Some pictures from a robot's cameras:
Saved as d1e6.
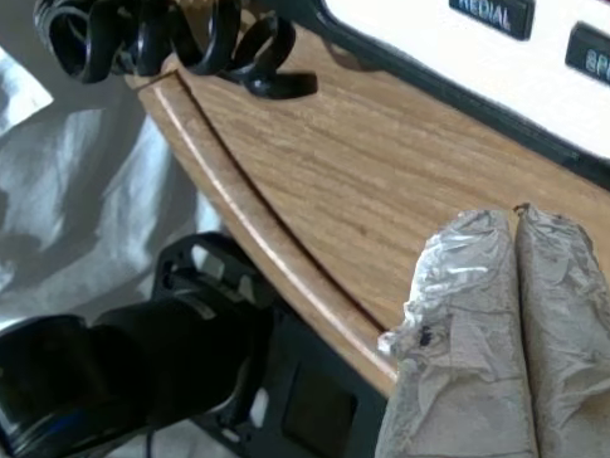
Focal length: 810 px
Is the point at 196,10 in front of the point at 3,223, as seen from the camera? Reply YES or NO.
YES
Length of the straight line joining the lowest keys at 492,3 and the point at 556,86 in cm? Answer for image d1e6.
1.6 cm
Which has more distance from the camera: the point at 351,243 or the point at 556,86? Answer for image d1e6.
The point at 351,243
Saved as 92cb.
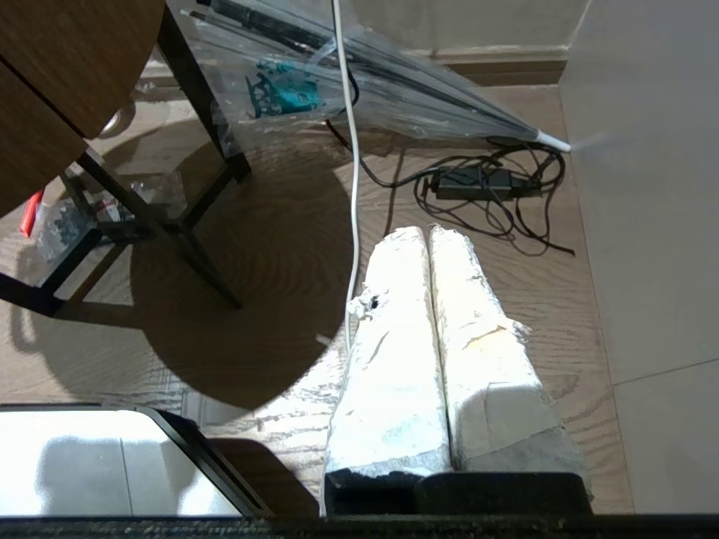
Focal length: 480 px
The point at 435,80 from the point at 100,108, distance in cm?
48.5 cm
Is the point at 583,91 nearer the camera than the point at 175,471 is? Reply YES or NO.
NO
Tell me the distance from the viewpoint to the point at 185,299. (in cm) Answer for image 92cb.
70.5 cm
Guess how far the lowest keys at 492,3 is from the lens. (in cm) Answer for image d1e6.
12.1 cm
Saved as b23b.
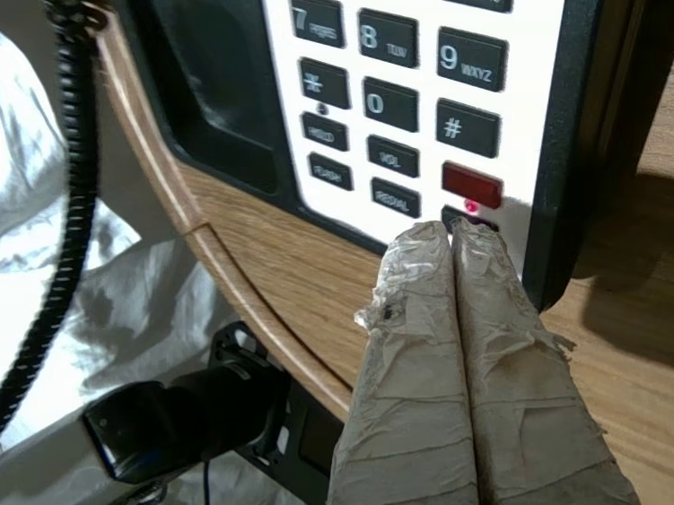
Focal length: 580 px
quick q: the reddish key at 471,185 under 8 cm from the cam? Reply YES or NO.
NO
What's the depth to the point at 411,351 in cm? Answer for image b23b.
9.1 cm
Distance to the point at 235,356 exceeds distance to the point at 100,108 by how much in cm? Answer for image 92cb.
37.6 cm
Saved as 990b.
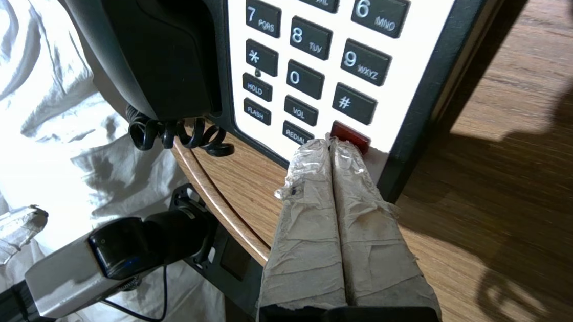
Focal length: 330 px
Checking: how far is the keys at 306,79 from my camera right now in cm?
11.7 cm
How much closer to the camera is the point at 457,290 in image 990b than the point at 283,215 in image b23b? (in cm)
8.0 cm
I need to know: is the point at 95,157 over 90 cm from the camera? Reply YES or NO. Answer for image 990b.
NO
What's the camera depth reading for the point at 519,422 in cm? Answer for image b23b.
7.9 cm
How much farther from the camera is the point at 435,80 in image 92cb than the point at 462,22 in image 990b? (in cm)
59.5 cm
